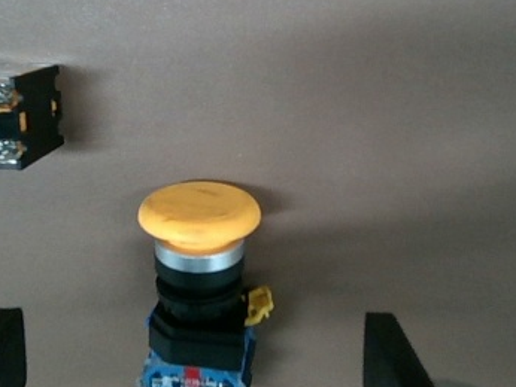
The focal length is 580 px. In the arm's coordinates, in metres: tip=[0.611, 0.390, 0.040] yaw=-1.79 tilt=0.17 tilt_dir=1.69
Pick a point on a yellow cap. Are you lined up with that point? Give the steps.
Yellow cap: pixel (197, 218)
Going straight down, the gripper lands at: (213, 297)
Offset right in the image ≈ -0.004 m
Offset up in the image ≈ 0.026 m
Image right, in the arm's axes = (cos(yaw), sin(yaw)) = (cos(-1.79), sin(-1.79)) = (-0.217, -0.976)
Image up, in the arm's axes = (-sin(yaw), cos(yaw)) = (0.976, -0.217)
Move = offset right × image right + offset up × image up = -0.004 × (-0.217, -0.976) + 0.026 × (0.976, -0.217) = (0.026, -0.002) m
Target = tip + move = (0.611, 0.390) + (0.026, -0.002) = (0.637, 0.388) m
Distance to move = √(0.026² + (-0.002)²) = 0.026 m
Lined up (within 0.02 m)? 0.026 ≥ 0.02, so no
